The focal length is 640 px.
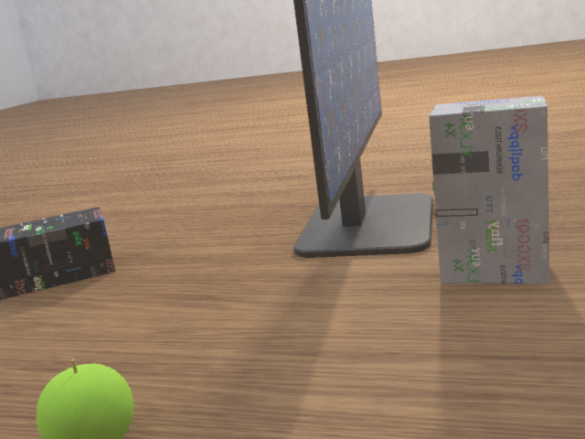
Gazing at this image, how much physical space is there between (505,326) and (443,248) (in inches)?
4.51

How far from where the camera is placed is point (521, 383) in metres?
0.482

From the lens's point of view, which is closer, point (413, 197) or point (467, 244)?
point (467, 244)

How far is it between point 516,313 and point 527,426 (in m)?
0.167

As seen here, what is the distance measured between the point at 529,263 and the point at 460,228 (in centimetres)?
7.5

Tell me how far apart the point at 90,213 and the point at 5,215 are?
1.475 ft

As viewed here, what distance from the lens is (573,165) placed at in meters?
1.014

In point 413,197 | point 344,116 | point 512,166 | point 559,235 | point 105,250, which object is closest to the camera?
point 512,166

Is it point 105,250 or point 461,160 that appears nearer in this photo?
point 461,160

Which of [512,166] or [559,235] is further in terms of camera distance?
[559,235]

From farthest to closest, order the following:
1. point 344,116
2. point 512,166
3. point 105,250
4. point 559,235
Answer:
point 105,250 > point 559,235 > point 344,116 > point 512,166

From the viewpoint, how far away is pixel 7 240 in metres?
0.776

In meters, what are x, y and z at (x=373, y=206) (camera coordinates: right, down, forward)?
(0.116, -0.019, 0.920)

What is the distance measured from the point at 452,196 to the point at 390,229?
0.191 m

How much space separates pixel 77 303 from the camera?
29.47 inches

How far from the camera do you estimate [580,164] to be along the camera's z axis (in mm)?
1018

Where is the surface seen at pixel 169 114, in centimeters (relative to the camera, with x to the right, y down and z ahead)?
(-44.8, -38.1, 233.9)

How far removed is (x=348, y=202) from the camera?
83.8 cm

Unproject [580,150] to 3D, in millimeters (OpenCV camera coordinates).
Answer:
(493, -118, 1097)

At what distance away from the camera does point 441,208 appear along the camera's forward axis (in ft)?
2.099

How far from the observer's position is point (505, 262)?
63.8 cm

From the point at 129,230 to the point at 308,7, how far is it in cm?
56.3

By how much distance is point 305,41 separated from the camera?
0.540 m
